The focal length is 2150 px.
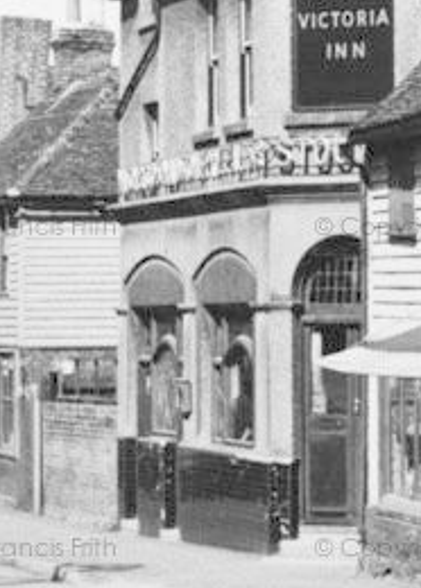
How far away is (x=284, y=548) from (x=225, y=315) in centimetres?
349

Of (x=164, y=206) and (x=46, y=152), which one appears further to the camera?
(x=46, y=152)

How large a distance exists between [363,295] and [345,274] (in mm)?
2353

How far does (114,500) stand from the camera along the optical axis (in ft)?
109

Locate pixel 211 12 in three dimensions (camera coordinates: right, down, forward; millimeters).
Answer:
(15, -3819, 29100)

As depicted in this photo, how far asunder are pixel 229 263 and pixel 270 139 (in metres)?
2.05

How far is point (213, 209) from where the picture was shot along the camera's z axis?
28.5 meters

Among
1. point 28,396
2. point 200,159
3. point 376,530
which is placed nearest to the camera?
point 376,530

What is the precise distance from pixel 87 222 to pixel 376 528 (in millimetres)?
17646

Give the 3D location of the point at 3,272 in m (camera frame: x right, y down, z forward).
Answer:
(-4.02, -0.42, 41.85)

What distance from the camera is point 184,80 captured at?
2982 cm

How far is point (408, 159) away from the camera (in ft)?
77.0

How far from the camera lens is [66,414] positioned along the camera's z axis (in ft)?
119

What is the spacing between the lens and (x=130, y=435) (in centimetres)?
3245

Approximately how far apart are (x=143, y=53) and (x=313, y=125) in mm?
6955

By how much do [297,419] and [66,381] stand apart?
13.9m

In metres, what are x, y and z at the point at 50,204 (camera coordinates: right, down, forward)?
(-3.01, -1.69, 40.70)

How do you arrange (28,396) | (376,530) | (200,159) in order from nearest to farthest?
(376,530) < (200,159) < (28,396)

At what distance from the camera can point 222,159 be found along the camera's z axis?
28.1 m

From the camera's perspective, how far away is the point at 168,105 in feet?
99.5

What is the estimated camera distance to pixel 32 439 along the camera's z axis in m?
38.1

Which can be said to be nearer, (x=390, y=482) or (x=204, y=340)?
(x=390, y=482)
